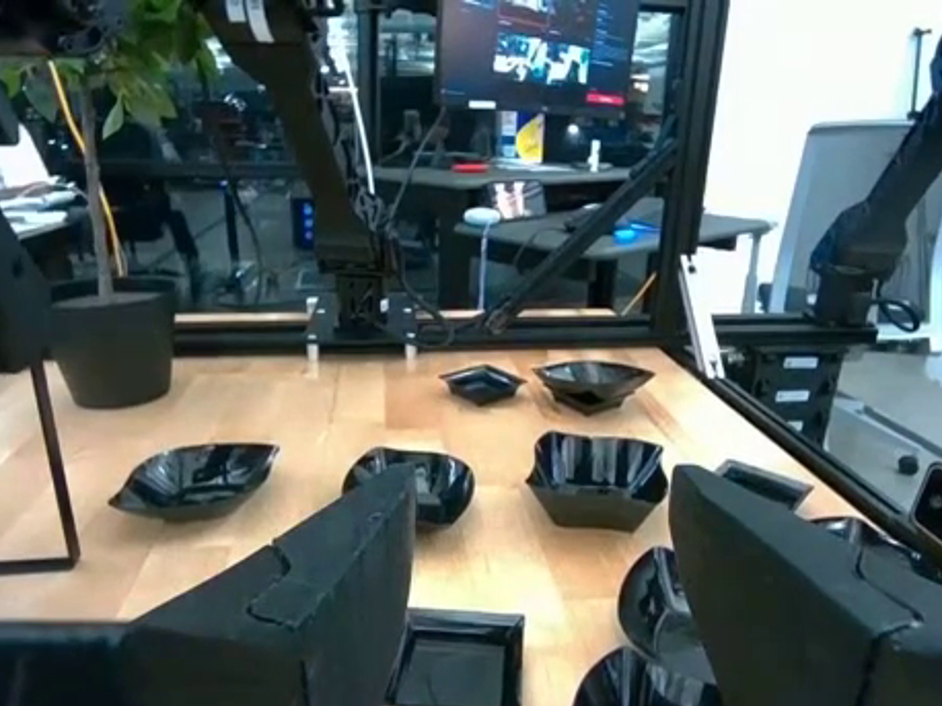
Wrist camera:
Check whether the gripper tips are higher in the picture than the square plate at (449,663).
Yes.
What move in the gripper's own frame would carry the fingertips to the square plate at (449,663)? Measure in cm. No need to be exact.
left: 3 / down: 18 / forward: 15
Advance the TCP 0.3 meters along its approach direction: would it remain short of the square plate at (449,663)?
No.
